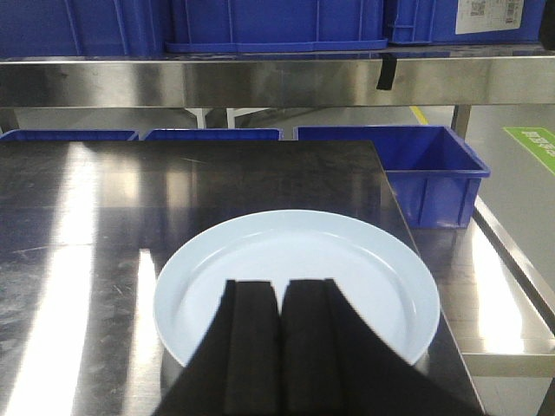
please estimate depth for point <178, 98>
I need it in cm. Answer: about 55.3 centimeters
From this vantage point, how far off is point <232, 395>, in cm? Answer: about 7.4 centimeters
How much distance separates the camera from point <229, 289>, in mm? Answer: about 109 millimeters
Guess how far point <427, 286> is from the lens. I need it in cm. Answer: about 28.0 centimeters
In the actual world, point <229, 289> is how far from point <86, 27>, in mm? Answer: about 603 millimeters
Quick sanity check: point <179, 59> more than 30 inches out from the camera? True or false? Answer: false
